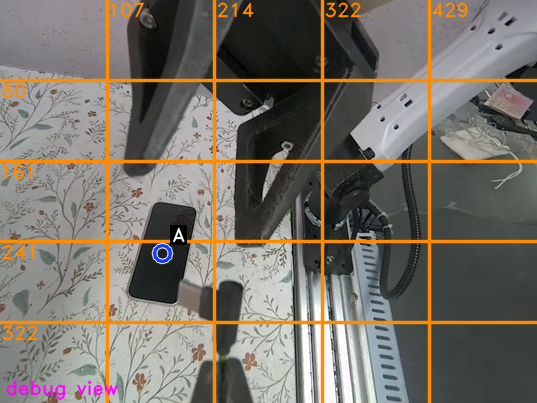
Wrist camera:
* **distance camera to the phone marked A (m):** 0.44
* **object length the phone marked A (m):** 0.14
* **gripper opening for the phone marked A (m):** 0.07
